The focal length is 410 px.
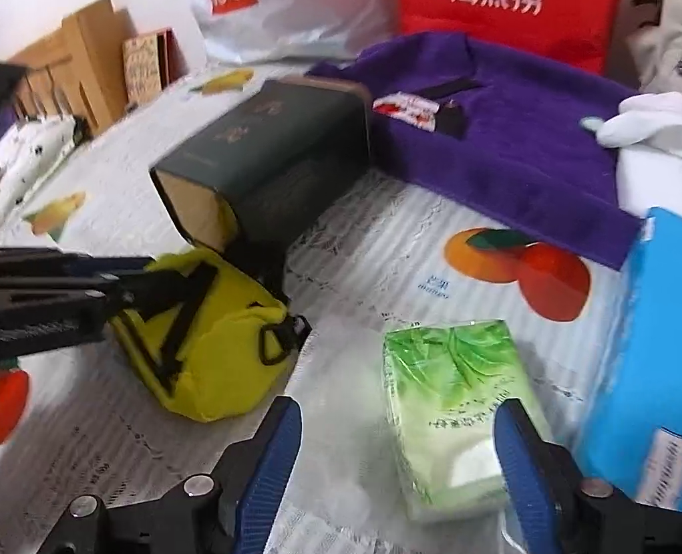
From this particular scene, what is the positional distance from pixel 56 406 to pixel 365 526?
184 millimetres

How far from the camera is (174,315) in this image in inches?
7.98

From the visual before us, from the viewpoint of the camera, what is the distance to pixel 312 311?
208mm

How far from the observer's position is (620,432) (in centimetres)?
9.2

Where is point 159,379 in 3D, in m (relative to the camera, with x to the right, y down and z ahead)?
(-0.085, 0.046, 0.174)

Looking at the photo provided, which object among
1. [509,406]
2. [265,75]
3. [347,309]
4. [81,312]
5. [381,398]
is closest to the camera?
[509,406]

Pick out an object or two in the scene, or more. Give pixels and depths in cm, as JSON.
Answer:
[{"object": "pouch", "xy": [216, 355], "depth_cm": 16.3}, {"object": "purple towel", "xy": [523, 148], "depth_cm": 27.2}, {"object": "green tissue pack", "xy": [449, 408], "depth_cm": 13.8}]

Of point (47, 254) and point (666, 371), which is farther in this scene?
point (47, 254)

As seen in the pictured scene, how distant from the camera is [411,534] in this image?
13.0 cm

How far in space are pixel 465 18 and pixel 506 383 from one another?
0.380 metres

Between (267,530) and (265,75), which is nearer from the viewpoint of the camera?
(267,530)

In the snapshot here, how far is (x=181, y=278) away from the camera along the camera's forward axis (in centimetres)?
20.7

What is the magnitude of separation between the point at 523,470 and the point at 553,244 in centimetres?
16.6

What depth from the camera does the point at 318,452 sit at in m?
0.158

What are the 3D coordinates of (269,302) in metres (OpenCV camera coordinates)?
(-0.035, 0.012, 0.196)

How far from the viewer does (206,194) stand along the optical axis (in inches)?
7.57

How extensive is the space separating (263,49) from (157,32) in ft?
1.523

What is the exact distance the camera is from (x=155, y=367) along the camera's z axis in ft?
0.581
